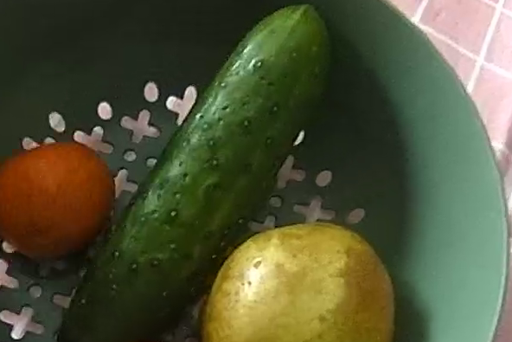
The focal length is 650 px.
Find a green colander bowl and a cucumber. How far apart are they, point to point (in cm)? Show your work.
Green colander bowl: pixel (98, 38), depth ~ 23.0 cm
Cucumber: pixel (213, 179), depth ~ 20.5 cm
Offset in the image plane ~ 7.1 cm
Depth offset = 23.0 - 20.5 = 2.5 cm
Total distance = sqrt(offset in the image plane**2 + depth offset**2) = sqrt(7.1**2 + 2.5**2) = 7.5 cm
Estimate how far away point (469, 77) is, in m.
0.29
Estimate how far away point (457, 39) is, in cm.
29.4
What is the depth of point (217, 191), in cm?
20.5
